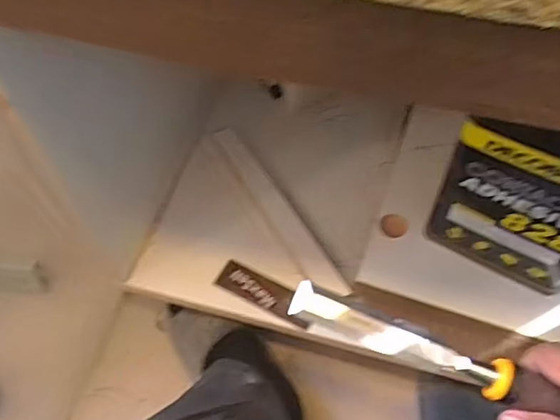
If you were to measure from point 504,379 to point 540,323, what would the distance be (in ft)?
0.989

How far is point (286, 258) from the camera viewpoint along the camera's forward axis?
0.690m

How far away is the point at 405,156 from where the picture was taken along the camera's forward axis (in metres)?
0.724

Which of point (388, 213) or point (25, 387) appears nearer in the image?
point (388, 213)

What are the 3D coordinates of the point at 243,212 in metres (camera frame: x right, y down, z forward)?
(-0.050, 0.003, 0.732)

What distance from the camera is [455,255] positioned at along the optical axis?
0.658 metres

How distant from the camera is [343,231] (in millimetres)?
697

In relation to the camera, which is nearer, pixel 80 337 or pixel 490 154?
pixel 490 154

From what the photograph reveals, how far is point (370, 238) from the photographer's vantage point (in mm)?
682

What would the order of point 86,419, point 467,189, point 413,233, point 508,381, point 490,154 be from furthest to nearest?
1. point 86,419
2. point 413,233
3. point 467,189
4. point 490,154
5. point 508,381

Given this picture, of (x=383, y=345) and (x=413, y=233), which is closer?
(x=383, y=345)

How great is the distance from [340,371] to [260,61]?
564 millimetres

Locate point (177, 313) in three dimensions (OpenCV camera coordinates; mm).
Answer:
(-145, 146, 758)

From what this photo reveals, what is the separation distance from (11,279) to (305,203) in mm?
450

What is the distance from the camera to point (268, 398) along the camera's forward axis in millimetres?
641

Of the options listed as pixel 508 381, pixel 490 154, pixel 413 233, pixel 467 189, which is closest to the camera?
pixel 508 381

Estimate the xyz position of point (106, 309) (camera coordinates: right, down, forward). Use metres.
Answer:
(-0.260, 0.149, 0.808)

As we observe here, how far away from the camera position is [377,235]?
670 mm

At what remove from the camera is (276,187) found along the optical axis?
0.745 m

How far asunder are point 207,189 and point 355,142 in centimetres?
21.9

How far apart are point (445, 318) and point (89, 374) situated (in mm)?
503

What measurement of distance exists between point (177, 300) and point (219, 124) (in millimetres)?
283

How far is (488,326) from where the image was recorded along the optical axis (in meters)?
0.607
